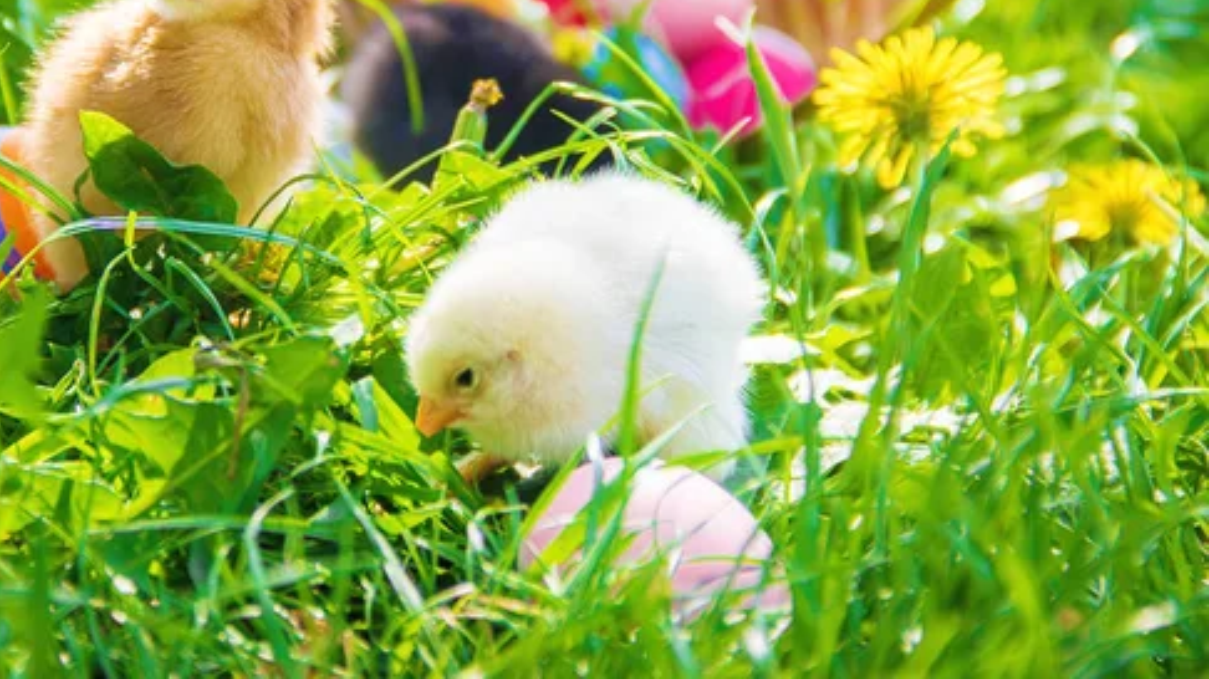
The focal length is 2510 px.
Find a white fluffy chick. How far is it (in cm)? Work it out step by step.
Position in the image: (583, 324)
Edge pixels: (409, 364), (762, 282)
Span in the image = sqrt((762 - 409)^2 + (364 - 282)^2) = 362 px
True span: about 8.0 cm
Distance from the camera = focal length * true span / span in the image = 2510 * 8.0 / 362 = 55.5 cm
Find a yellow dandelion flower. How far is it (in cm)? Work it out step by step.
Position in the image: (909, 100)
Edge pixels: (819, 115), (1006, 78)
Span in the image = sqrt((1006 - 819)^2 + (115 - 78)^2) = 191 px
True span: about 4.7 cm
Distance from the camera = focal length * true span / span in the image = 2510 * 4.7 / 191 = 61.8 cm
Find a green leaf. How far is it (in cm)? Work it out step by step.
Position in the image: (150, 175)
Edge pixels: (80, 125), (232, 220)
Span in the image = sqrt((232 - 80)^2 + (220 - 125)^2) = 179 px
True span: about 4.1 cm
Distance from the camera = focal length * true span / span in the image = 2510 * 4.1 / 179 = 57.5 cm
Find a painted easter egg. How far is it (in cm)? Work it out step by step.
Position in the image: (667, 531)
Edge pixels: (551, 501), (787, 590)
Span in the image = sqrt((787 - 551)^2 + (590 - 501)^2) = 252 px
True span: about 5.3 cm
Distance from the camera = focal length * true span / span in the image = 2510 * 5.3 / 252 = 52.8 cm
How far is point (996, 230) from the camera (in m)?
0.744
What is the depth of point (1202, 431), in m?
0.584
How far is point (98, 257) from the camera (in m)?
0.587
